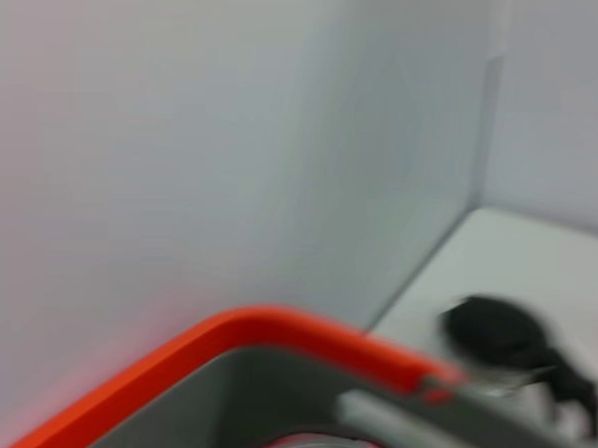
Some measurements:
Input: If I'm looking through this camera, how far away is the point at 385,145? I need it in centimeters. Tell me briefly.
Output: 53.3 centimetres from the camera.
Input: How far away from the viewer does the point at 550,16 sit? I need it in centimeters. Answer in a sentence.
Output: It's roughly 70.6 centimetres from the lens.
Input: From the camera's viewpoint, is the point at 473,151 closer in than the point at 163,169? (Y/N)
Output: N
